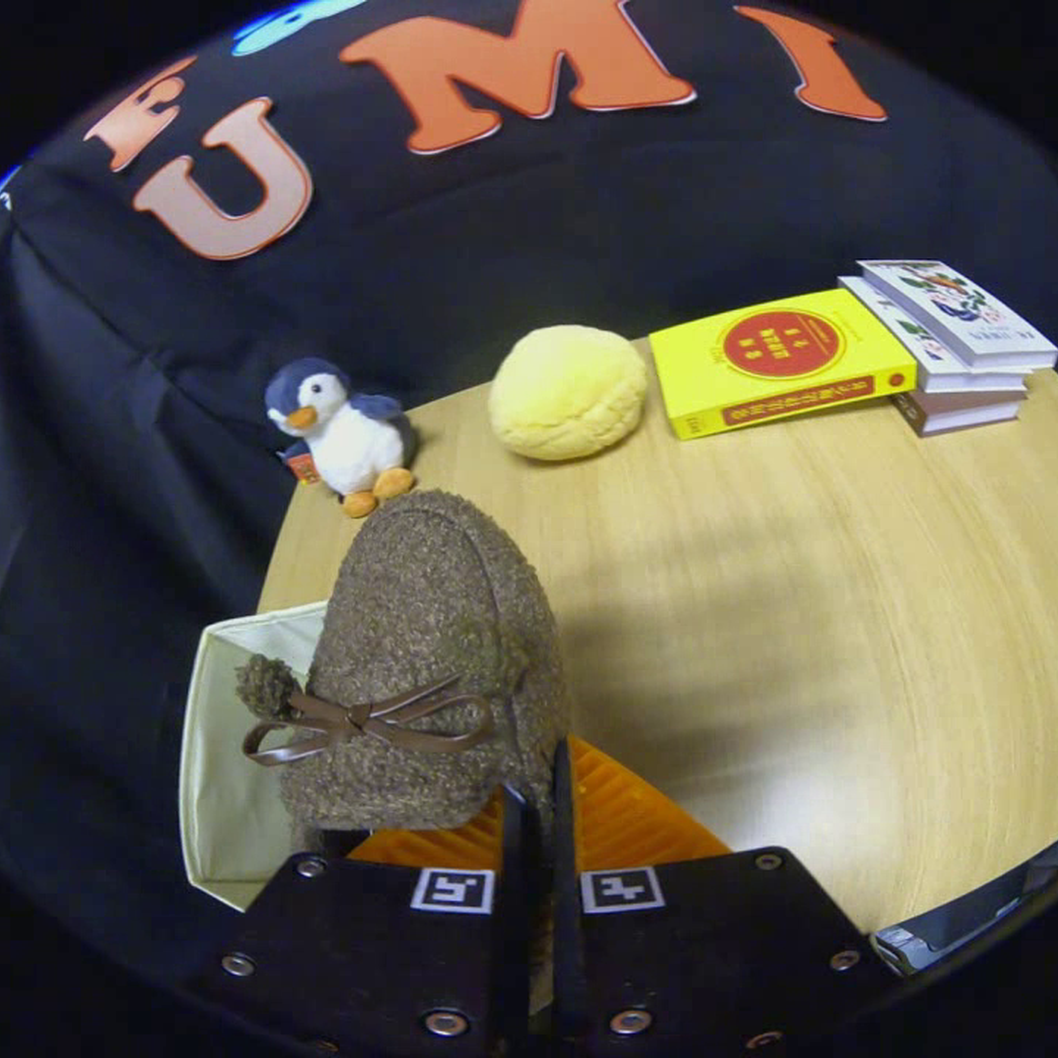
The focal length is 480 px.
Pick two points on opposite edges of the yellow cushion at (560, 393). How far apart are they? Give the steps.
True span ≈ 16.2 cm
Endpoints: (488, 393), (647, 393)
Span in pixels = 647 - 488 = 159 px
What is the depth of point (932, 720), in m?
0.250
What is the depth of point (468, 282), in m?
0.585
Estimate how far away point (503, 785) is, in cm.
11.0
